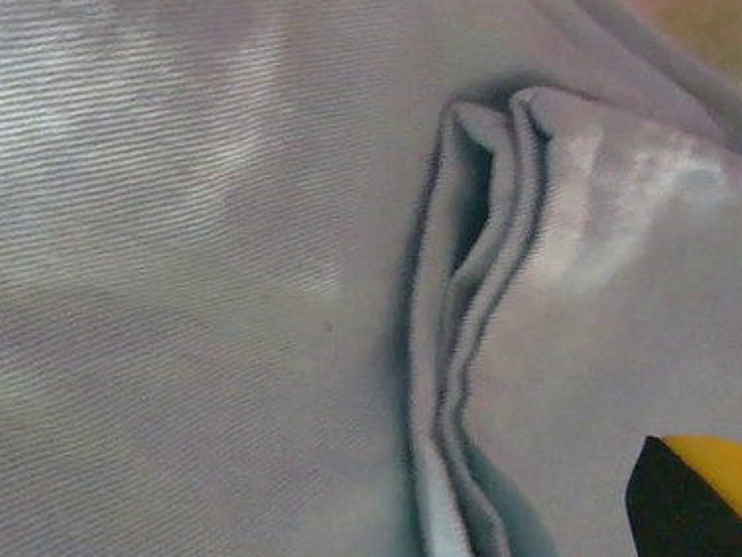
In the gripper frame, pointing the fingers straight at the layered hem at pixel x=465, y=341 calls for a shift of 48 mm right and 70 mm down.
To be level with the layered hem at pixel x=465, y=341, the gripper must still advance 98 mm.
